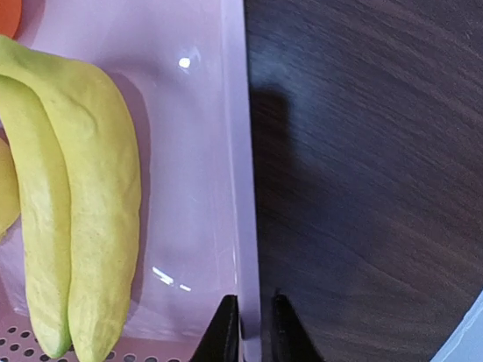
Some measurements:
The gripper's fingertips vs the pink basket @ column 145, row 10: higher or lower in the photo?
lower
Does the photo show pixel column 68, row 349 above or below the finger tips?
below
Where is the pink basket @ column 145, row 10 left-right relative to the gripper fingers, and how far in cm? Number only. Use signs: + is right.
-5.6
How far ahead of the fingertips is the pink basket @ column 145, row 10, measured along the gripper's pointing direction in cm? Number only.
8.9
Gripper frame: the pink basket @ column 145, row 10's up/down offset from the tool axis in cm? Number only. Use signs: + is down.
-9.8
